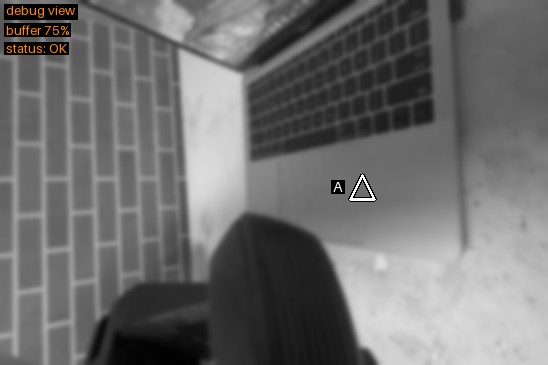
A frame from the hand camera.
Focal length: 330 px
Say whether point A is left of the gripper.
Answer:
no
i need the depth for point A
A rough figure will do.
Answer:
29 cm, roughly.
